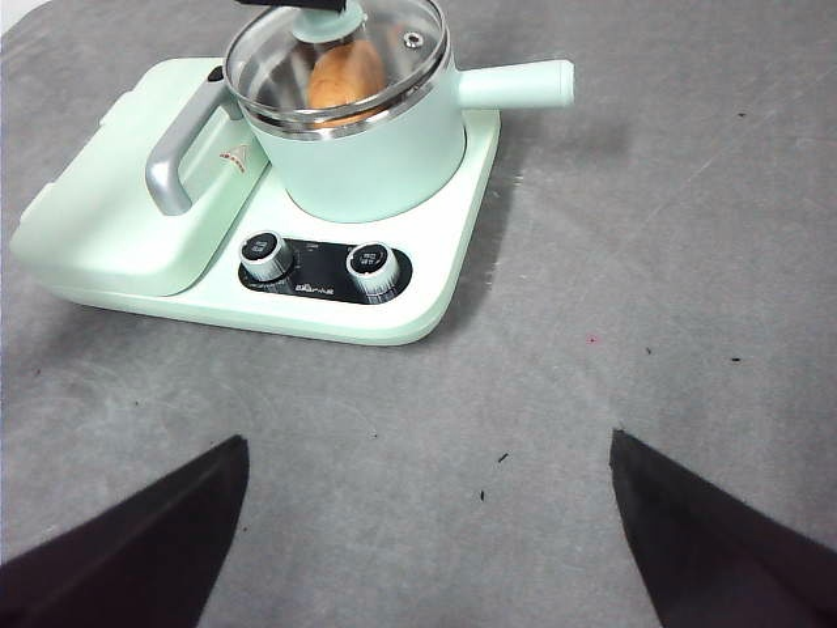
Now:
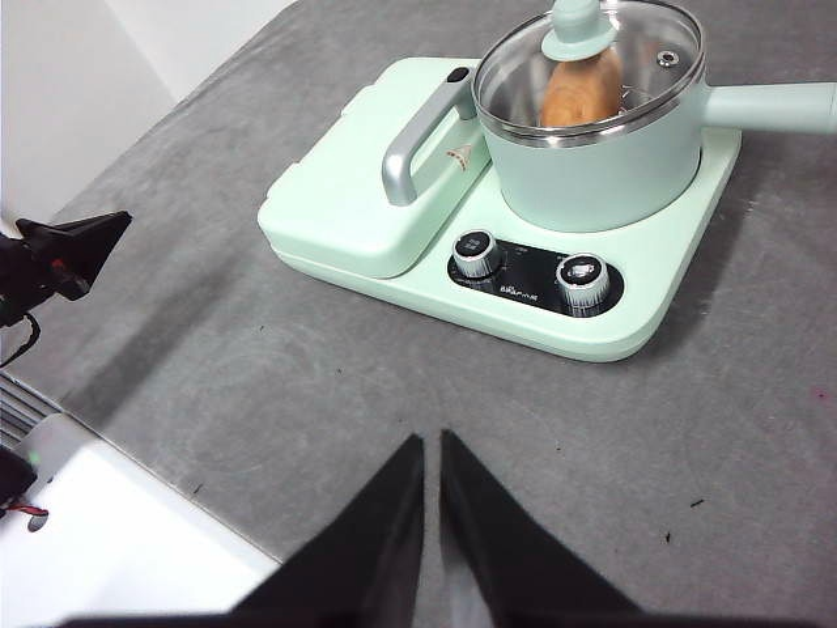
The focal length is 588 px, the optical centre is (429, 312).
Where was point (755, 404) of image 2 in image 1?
[540, 358]
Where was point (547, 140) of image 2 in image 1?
[317, 132]
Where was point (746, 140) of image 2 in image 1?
[506, 120]
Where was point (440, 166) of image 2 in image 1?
[214, 170]
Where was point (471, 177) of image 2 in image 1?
[252, 178]
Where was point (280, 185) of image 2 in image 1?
[34, 209]
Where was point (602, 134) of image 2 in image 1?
[369, 121]
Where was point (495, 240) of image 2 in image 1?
[283, 239]
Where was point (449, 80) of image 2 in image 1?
[210, 79]
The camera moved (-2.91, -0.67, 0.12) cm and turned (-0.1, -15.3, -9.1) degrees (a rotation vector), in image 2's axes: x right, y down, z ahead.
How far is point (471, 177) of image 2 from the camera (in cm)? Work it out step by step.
In image 1: (252, 178)
Lens distortion: small
Corrected for the turn = (252, 178) rotated by (0.1, 15.3, 9.1) degrees = (436, 169)
Parallax in x = 436 - 471 = -35 px
Pixels from centre = 436 - 429 = 7 px
Depth = (focal length * move right - pixels from centre * move ahead) / parallax = (588 * (-2.91) - 7 * 0.12) / (-35) = (-1711.08 - 0.84) / (-35) = -1711.92 / (-35) = 48.9 cm
